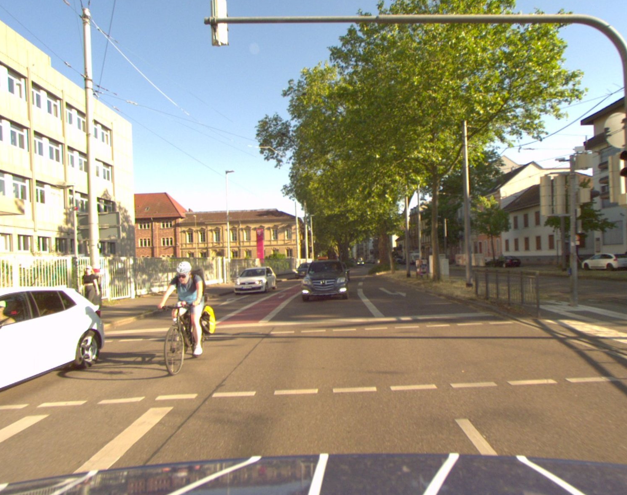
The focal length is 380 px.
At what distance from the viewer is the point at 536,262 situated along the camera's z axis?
165 ft

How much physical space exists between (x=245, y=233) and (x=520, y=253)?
164 ft

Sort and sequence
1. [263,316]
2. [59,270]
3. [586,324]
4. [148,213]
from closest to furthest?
1. [586,324]
2. [263,316]
3. [59,270]
4. [148,213]

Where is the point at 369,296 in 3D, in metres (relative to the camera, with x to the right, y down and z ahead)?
(2.42, 2.12, 16.43)

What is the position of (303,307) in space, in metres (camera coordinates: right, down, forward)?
(-0.38, 2.21, 13.92)

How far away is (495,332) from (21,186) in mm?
42380

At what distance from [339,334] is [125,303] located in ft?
41.8

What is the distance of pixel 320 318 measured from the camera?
36.3 ft

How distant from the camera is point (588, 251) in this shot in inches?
1760

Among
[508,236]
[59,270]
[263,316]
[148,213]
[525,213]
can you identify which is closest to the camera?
[263,316]

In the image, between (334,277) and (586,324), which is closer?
(586,324)

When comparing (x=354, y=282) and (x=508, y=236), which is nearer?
(x=354, y=282)

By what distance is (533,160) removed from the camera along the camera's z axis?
59.8m

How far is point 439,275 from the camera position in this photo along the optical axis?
744 inches

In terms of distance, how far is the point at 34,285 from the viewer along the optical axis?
12966 mm

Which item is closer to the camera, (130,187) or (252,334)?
(252,334)

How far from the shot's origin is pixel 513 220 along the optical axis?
55920 mm

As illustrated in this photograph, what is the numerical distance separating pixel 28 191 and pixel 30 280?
27.3 meters

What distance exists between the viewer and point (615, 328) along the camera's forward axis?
24.6 feet

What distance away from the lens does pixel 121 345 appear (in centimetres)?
889

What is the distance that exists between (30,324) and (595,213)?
4206 cm

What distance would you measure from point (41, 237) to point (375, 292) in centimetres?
3497

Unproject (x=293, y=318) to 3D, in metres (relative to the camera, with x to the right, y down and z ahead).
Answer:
(-0.61, 2.14, 11.44)
